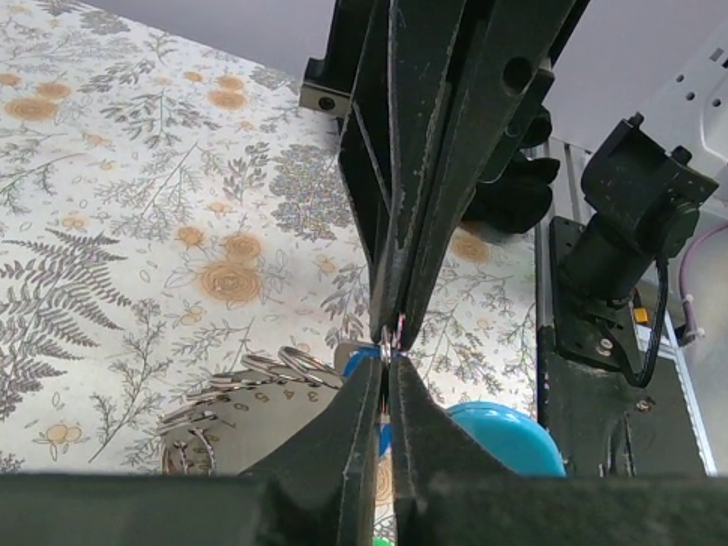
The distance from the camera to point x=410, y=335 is 0.163 meters.
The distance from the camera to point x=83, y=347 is 0.353 meters.
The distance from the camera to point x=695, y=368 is 0.471 meters.
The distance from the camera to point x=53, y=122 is 0.521 meters.
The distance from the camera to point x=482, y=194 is 0.537 meters.
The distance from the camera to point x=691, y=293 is 0.556 meters.
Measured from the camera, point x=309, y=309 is 0.422 meters away.
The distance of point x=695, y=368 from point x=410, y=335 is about 0.411 meters.
